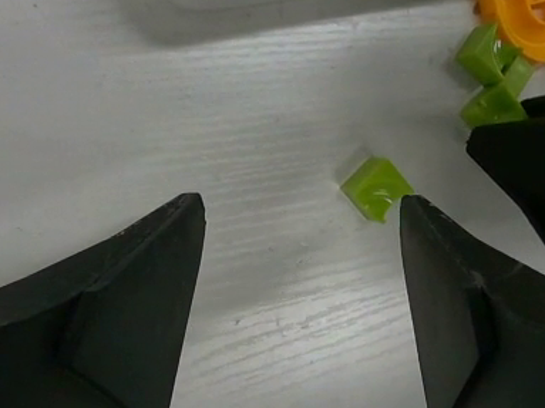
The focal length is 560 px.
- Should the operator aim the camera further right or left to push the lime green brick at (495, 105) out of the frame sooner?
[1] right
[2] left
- [2]
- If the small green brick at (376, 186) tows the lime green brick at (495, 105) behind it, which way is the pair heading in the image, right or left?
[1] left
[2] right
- [1]
